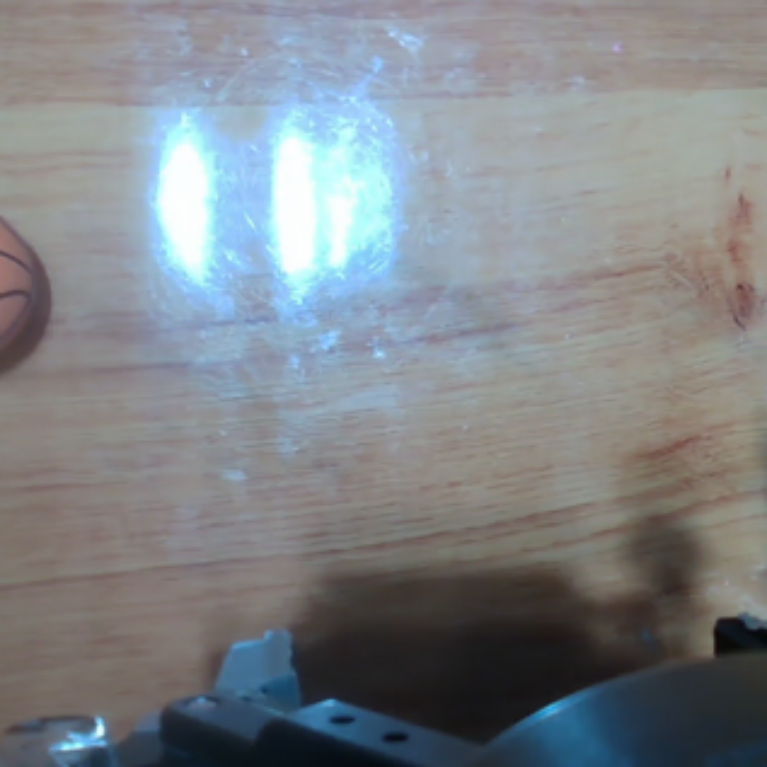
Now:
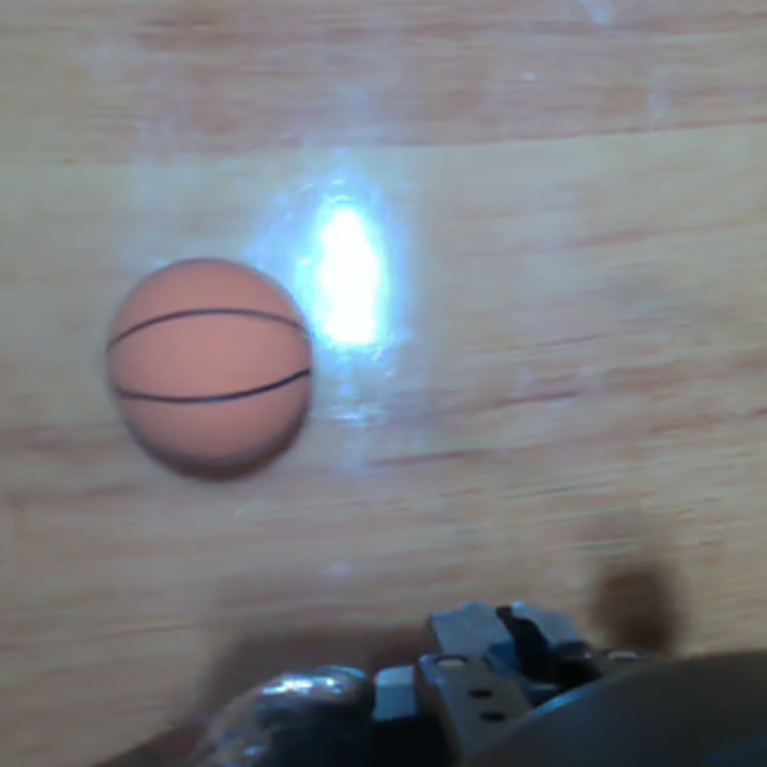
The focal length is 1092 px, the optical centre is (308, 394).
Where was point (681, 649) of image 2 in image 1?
[342, 529]
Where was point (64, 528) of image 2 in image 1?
out of view
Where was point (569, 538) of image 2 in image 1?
[257, 436]
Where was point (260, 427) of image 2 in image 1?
out of view
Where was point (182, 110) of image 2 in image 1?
out of view
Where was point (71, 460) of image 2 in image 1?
out of view
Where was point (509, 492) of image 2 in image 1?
[209, 397]
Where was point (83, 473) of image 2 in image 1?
out of view
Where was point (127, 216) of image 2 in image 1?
out of view
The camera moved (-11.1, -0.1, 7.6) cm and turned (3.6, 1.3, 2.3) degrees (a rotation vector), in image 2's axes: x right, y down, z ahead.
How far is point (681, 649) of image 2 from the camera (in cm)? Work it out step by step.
Match in image 1: (342, 529)
Lens distortion: small
With the camera's turn undone = (342, 529) rotated by (-3.6, -1.3, -2.3) degrees = (324, 598)
Parallax in x = 324 - 681 = -357 px
Pixels from centre = 324 - 308 = 16 px
Depth = (focal length * move right - pixels from centre * move ahead) / parallax = (1092 * (-11.1) - 16 * 7.6) / (-357) = (-12121.2 - 121.6) / (-357) = -12242.8 / (-357) = 34.3 cm
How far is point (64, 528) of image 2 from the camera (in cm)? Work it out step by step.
Match in image 1: out of view, so can't triangulate
Estimated depth: about 34.5 cm
